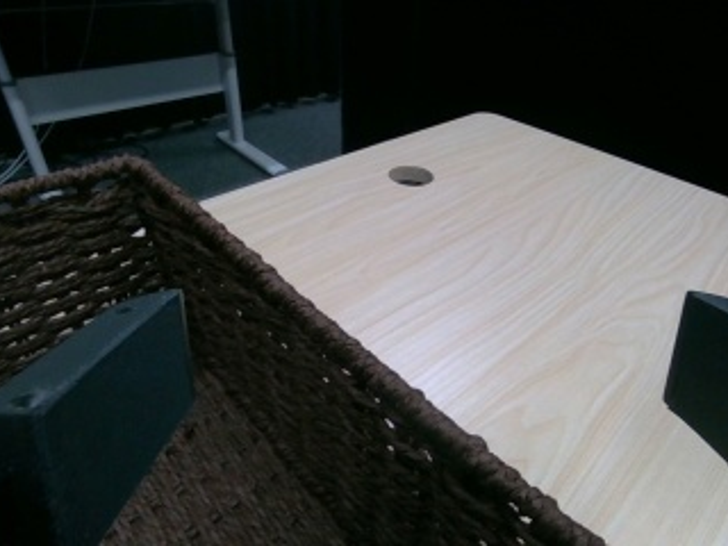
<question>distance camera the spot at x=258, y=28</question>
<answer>236.2 cm.</answer>
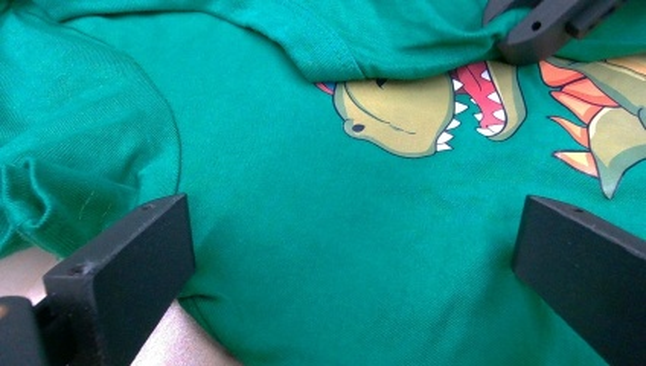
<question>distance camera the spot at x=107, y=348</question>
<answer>5.3 cm.</answer>
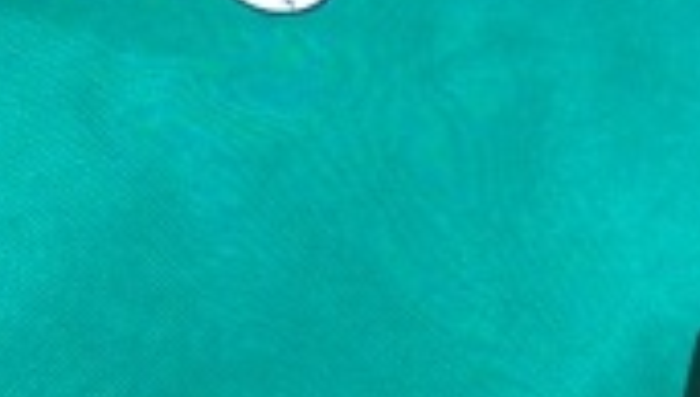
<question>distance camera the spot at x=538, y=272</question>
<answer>10.6 cm.</answer>
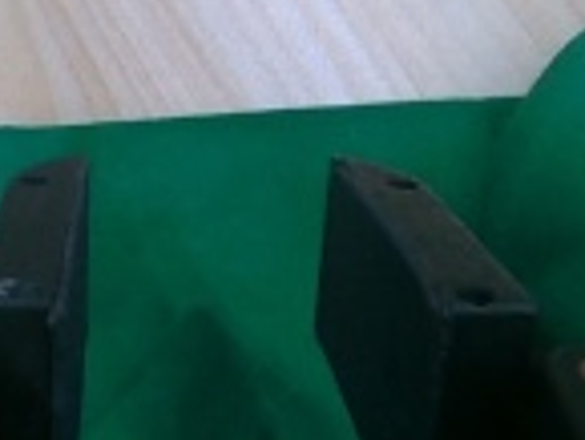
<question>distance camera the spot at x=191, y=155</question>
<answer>14.8 cm.</answer>
